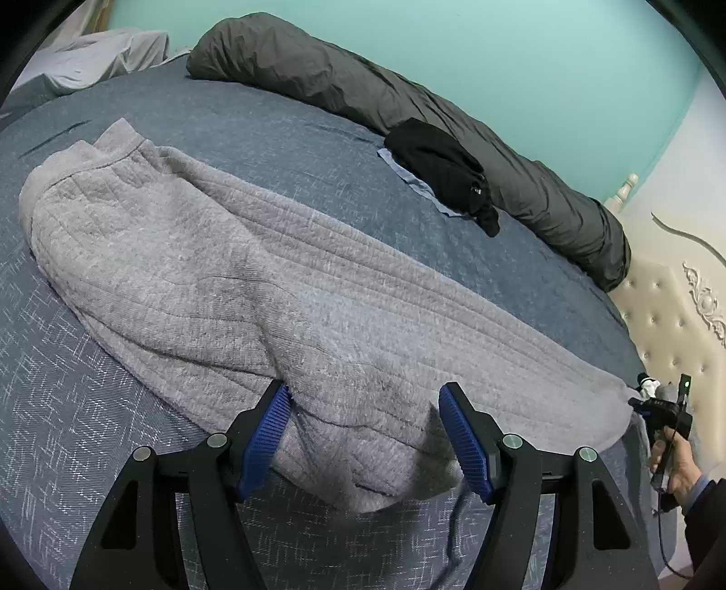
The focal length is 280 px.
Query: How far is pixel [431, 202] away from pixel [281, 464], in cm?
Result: Roughly 51.8 cm.
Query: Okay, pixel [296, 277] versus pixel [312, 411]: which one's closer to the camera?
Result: Pixel [312, 411].
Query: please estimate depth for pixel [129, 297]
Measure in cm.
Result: Roughly 10.6 cm.
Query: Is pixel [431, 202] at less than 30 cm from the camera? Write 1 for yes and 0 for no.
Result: 0
